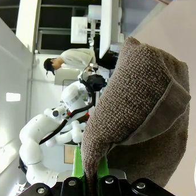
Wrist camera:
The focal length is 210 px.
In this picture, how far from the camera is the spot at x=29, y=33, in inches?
About 199.2 in from the camera.
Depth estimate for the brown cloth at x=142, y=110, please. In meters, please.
I'd say 0.117 m.
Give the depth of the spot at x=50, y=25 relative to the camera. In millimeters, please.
Around 5278 mm.
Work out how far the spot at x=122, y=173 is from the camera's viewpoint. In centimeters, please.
Its depth is about 12.1 cm.
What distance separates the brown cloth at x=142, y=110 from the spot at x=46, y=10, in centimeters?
It's about 582.2 cm.
